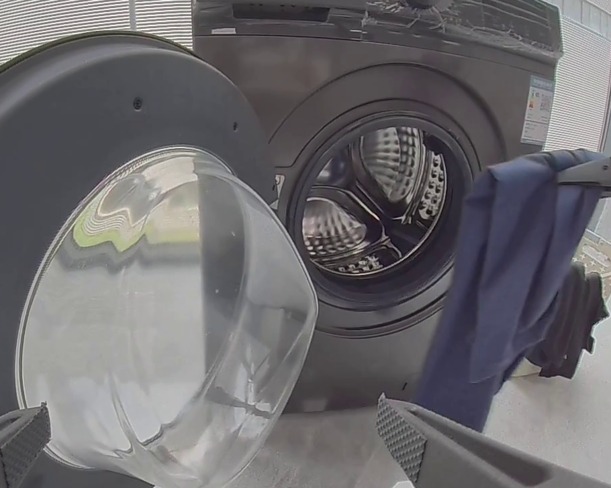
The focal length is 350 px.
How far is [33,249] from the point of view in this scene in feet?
0.47

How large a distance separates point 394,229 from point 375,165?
17.2 centimetres

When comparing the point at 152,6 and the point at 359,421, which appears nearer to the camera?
the point at 359,421

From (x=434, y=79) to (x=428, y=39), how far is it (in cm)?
5.7

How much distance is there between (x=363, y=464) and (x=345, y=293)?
1.192 feet

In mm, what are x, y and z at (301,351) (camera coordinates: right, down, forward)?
(-2, 114, 368)

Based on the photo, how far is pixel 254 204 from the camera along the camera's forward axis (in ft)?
1.02

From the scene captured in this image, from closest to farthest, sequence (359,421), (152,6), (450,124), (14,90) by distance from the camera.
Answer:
(14,90) → (450,124) → (359,421) → (152,6)

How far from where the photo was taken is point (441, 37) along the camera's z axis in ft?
1.45

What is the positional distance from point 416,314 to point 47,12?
1385 millimetres

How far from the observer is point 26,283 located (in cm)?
14.5

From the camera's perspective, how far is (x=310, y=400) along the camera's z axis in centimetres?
71.4

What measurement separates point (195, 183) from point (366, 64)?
1.038 ft

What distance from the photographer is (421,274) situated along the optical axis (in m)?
0.64

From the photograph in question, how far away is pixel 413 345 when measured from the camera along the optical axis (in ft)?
2.30

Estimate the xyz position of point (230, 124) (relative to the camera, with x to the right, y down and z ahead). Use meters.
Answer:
(-0.065, -0.110, 0.304)

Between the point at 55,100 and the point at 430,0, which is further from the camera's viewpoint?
the point at 430,0

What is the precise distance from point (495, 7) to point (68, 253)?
0.61m

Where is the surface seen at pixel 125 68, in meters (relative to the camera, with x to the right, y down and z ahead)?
(-0.102, -0.107, 0.174)

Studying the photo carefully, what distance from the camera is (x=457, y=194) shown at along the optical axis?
1.961 ft

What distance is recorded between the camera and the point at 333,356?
0.66m

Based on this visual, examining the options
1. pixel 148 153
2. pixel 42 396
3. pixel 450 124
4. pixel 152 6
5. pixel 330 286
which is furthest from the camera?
pixel 152 6
